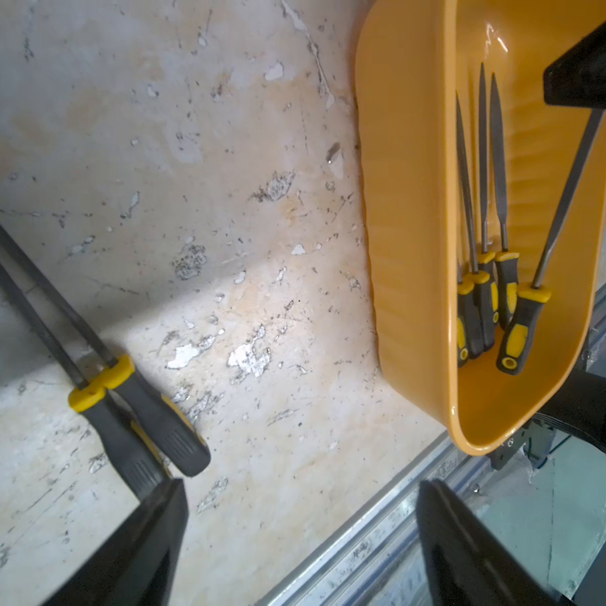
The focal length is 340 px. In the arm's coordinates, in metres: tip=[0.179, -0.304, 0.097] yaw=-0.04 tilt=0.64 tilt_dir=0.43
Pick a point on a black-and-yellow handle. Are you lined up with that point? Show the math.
Black-and-yellow handle: at (533, 297)
Spot straight below the gripper: (211, 382)
Error right in the picture ≈ 0.200 m
Error up in the picture ≈ 0.028 m
Picture right, in the arm's axes = (cos(yaw), sin(yaw)) = (cos(-0.04), sin(-0.04)) = (0.999, -0.040)
Picture up, in the arm's axes = (-sin(yaw), cos(yaw)) = (0.040, 0.999)
Move = error right × picture right + error up × picture up = 0.200 × (0.999, -0.040) + 0.028 × (0.040, 0.999) = (0.201, 0.020) m
Target = tip + move = (0.179, -0.304) + (0.201, 0.020) = (0.380, -0.284) m
Length of the move = √(0.201² + 0.020²) = 0.202 m
Lined up (within 0.02 m)? 0.202 ≥ 0.02, so no
